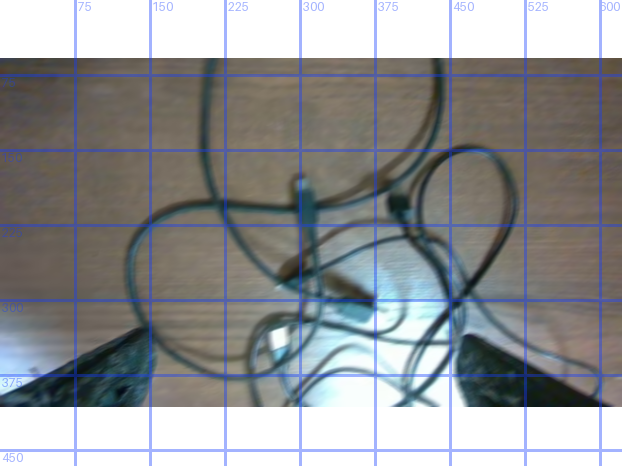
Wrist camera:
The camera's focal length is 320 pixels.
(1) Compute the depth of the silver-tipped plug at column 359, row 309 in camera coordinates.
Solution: ~8.5 inches.
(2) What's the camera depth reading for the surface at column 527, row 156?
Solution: ~8.9 inches.
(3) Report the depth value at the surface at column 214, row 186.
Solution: ~8.0 inches.
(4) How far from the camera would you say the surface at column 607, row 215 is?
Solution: ~9.7 inches.
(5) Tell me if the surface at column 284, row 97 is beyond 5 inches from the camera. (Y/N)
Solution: Y.
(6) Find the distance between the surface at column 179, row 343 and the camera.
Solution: ~8.8 inches.
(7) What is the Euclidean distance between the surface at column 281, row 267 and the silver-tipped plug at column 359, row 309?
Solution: ~2.4 inches.
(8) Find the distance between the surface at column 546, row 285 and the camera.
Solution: ~9.9 inches.
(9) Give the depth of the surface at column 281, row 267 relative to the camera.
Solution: ~8.7 inches.
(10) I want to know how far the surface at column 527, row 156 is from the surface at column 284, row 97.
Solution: ~7.1 inches.
